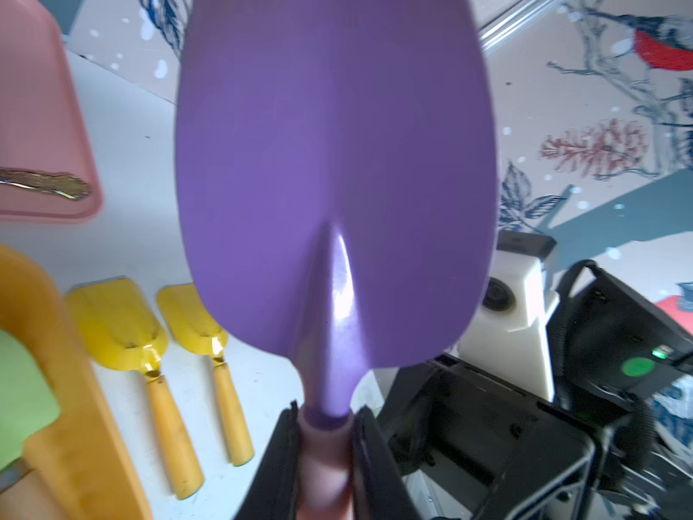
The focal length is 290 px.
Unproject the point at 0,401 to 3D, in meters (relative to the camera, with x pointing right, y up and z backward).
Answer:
(-0.220, -0.084, -0.171)

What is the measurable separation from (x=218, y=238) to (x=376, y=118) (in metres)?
0.038

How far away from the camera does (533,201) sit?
0.662 metres

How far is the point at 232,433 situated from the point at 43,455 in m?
0.155

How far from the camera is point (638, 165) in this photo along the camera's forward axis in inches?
23.41

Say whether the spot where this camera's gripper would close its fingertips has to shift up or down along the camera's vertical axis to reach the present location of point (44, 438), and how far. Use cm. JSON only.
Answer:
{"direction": "down", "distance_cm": 7.3}

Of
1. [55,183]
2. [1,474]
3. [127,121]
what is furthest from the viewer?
[127,121]

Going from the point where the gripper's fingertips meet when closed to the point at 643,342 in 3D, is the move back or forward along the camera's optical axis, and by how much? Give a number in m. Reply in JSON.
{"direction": "forward", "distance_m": 0.074}

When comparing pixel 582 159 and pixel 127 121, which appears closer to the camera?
pixel 127 121

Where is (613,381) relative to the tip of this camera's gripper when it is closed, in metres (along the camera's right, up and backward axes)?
(0.159, -0.016, -0.084)

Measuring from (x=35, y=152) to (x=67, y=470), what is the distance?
0.263 meters

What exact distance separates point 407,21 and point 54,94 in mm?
428

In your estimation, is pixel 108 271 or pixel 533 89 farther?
pixel 533 89

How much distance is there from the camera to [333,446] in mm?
75

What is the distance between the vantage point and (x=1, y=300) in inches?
7.33

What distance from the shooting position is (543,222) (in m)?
0.656

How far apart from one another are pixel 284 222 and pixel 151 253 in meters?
0.344

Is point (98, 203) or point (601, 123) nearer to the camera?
point (98, 203)

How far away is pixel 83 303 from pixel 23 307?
0.051 m

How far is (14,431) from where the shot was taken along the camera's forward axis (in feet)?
0.574

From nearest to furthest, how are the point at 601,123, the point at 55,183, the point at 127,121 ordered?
the point at 55,183 < the point at 127,121 < the point at 601,123

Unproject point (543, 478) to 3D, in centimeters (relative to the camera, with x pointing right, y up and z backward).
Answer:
(7.7, -8.0, -12.2)

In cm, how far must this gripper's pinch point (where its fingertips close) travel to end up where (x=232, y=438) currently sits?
27.7

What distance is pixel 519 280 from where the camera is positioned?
0.419ft

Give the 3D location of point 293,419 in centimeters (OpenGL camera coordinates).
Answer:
(-1.4, -3.9, -7.5)

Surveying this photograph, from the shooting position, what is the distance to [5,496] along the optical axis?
0.166 metres

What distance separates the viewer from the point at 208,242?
0.060m
